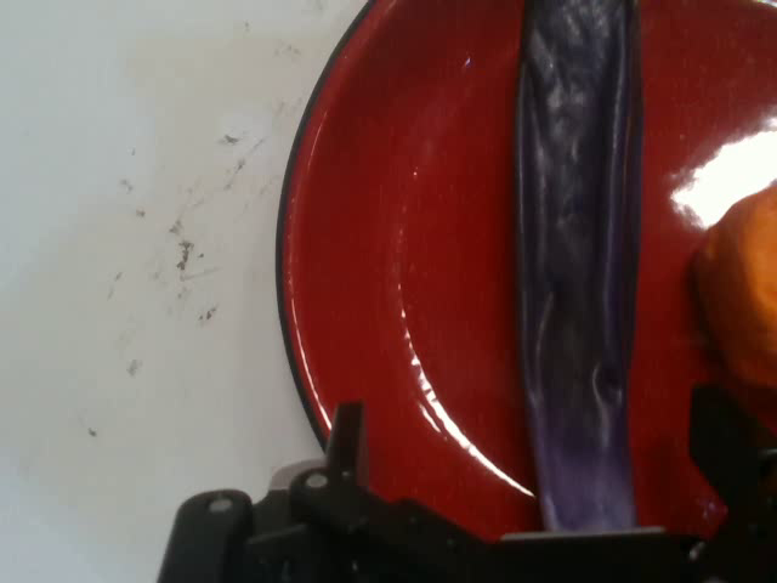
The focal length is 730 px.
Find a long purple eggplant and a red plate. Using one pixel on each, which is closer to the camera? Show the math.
Long purple eggplant: pixel (578, 154), depth: about 21.5 cm
Red plate: pixel (397, 249), depth: about 25.8 cm
Comparison: 21.5 < 25.8
Answer: long purple eggplant
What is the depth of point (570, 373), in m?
0.207
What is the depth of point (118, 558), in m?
0.274
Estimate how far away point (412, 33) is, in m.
0.247
